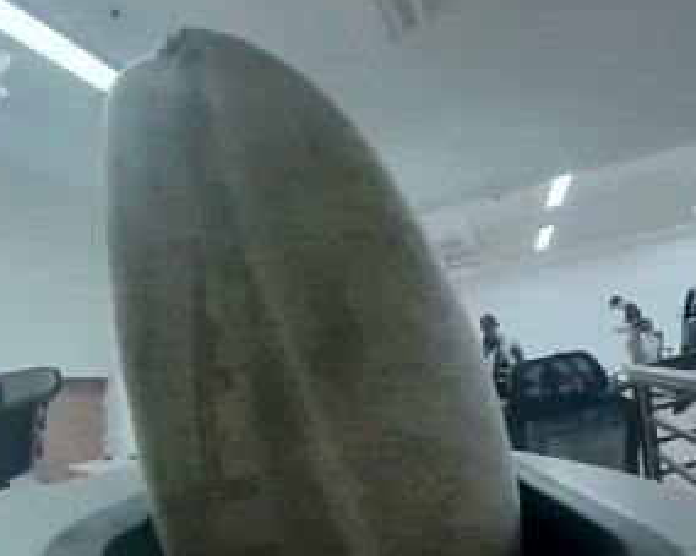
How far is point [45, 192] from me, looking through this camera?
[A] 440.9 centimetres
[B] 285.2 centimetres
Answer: B
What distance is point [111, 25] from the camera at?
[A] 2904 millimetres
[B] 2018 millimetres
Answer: B
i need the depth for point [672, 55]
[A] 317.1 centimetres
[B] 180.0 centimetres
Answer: B
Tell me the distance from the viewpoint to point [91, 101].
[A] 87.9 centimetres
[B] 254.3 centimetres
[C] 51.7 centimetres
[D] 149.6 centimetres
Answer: B
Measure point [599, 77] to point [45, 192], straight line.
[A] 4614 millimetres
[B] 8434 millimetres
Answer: A
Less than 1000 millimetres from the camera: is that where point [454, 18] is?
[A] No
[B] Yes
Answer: A
